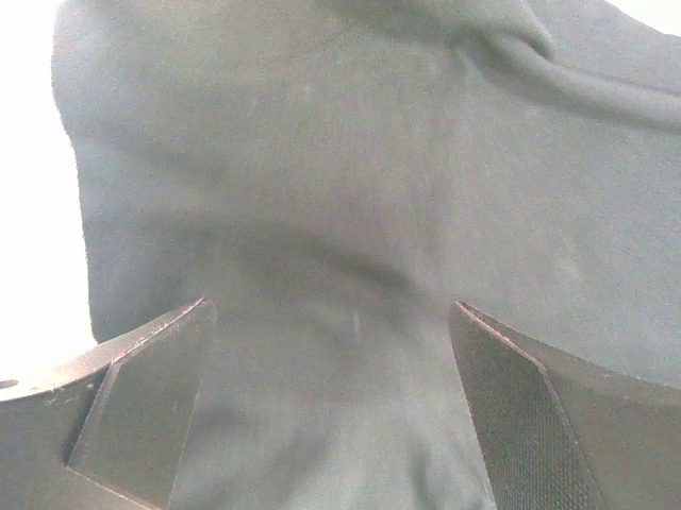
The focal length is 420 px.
Which of the surface at column 615, row 485 and the surface at column 39, row 251 is the camera farther from?
A. the surface at column 615, row 485 B. the surface at column 39, row 251
B. the surface at column 39, row 251
What's the additional depth of the surface at column 630, row 137 compared with the surface at column 76, row 72?
A. 45 mm B. 29 mm
A. 45 mm
Are the camera and the surface at column 104, row 352 separated by more than 50 mm?
A. No B. Yes
B. Yes
Please identify which of the surface at column 660, row 198 and the surface at column 113, row 406 is nearest the camera.
A. the surface at column 660, row 198 B. the surface at column 113, row 406
B. the surface at column 113, row 406
If you stretched a string from the surface at column 660, row 198 straight to the surface at column 615, row 485, how long would it be?
A. 61 mm B. 91 mm C. 136 mm D. 203 mm
D. 203 mm
